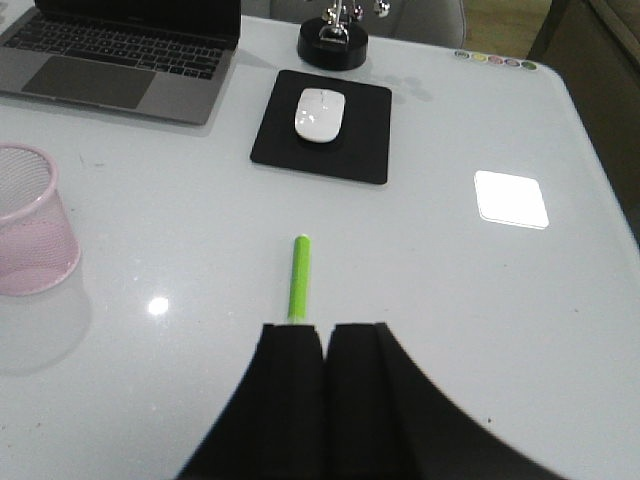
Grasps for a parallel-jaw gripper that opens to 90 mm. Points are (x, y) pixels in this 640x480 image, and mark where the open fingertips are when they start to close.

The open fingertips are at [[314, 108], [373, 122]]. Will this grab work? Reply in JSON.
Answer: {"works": false, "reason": "finger_hits_object"}

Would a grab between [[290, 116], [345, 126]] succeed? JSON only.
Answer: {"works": true}

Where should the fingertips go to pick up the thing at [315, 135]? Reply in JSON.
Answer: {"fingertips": [[288, 116], [347, 127]]}

